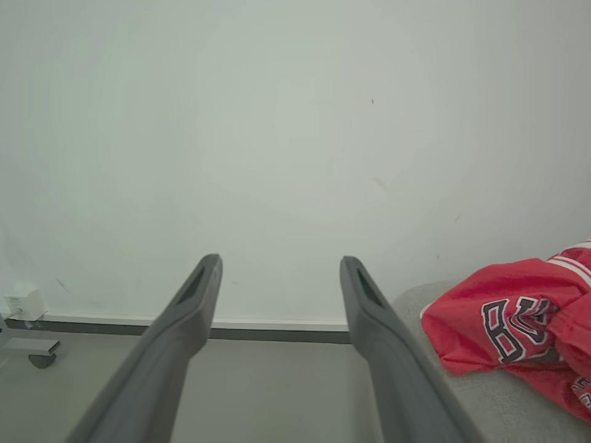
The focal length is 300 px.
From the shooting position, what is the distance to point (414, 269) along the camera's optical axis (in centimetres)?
70.2

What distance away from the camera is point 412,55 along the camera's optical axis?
558 millimetres

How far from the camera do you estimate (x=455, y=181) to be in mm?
624

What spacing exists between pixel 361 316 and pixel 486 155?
0.643 m

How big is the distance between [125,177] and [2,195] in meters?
0.393

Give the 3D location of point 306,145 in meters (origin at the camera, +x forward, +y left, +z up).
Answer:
(0.633, -0.021, 0.156)

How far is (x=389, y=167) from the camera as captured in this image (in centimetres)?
62.9

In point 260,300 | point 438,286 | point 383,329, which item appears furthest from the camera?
point 260,300

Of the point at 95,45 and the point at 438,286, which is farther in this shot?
the point at 95,45

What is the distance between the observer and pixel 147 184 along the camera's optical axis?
70.3cm

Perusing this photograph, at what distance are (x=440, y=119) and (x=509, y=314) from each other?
1.453 feet

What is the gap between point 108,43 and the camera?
23.85 inches

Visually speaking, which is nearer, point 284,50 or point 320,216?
point 284,50

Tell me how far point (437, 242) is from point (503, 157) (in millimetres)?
206

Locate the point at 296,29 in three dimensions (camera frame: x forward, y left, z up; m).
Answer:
(0.564, -0.001, 0.345)

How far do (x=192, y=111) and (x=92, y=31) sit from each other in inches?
9.82

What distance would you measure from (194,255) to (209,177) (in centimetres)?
20.9

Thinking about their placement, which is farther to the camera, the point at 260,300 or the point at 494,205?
the point at 260,300

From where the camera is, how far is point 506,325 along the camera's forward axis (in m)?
0.249

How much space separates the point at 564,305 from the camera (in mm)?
236

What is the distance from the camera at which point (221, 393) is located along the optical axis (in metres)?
0.677

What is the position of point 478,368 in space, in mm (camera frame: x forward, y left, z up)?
(283, -178, -143)

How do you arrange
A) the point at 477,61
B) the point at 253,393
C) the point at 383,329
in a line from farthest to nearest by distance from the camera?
1. the point at 253,393
2. the point at 477,61
3. the point at 383,329
